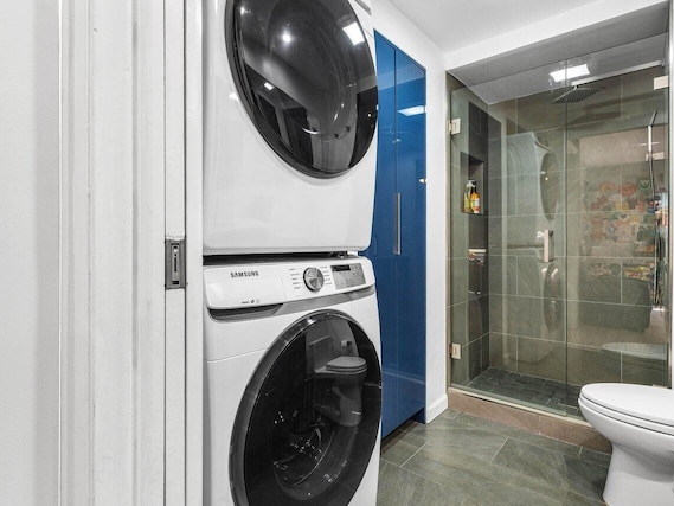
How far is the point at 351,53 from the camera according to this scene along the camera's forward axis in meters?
1.06

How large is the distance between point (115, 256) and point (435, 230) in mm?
2045

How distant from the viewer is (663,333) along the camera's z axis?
2.15m

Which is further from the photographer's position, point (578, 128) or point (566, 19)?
point (578, 128)

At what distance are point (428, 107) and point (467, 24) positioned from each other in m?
0.49

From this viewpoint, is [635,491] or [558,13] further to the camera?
[558,13]

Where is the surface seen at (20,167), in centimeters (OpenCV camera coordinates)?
(-51, -14, 59)

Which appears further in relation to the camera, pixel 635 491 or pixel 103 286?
pixel 635 491

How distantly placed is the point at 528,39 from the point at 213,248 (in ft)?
7.81

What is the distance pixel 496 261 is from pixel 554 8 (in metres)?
1.58

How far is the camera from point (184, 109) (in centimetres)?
66

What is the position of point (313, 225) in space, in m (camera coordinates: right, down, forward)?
(-0.06, -0.07, 0.96)

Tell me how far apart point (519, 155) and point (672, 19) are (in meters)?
1.02

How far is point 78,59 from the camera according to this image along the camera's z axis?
58 cm

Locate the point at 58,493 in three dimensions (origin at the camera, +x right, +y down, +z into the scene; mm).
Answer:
(-458, 395, 604)

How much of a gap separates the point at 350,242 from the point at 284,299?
1.08 ft

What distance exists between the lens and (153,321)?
2.02ft

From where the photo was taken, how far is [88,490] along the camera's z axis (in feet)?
1.87

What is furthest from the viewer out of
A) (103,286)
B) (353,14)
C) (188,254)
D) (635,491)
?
(635,491)

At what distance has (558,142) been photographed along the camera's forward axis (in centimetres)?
264

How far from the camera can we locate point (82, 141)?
0.58 meters

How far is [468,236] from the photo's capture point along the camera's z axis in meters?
2.70

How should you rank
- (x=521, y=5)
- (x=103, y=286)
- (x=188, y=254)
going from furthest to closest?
(x=521, y=5)
(x=188, y=254)
(x=103, y=286)
